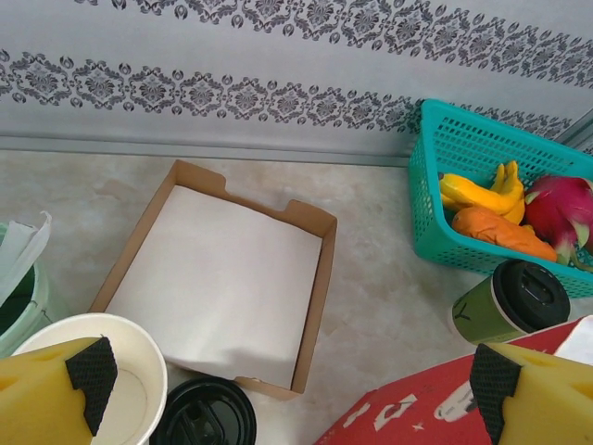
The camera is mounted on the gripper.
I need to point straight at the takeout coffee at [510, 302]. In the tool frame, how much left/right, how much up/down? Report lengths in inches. right 9.1 in and down 6.6 in
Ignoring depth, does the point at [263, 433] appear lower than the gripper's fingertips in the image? yes
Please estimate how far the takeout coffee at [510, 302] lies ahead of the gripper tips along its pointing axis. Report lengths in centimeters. 24.0 cm
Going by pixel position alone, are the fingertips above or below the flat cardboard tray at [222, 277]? below
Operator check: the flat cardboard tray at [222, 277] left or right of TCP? left
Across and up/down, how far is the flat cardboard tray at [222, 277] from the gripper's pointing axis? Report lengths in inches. left 3.1 in and down 6.4 in
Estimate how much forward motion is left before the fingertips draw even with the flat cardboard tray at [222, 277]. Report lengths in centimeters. 27.6 cm
